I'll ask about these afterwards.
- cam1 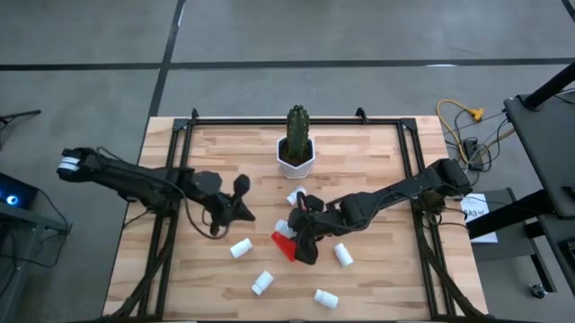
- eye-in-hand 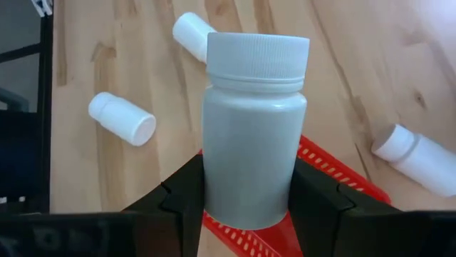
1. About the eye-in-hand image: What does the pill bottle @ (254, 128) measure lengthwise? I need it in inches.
2.7
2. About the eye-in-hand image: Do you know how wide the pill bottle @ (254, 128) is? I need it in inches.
1.4
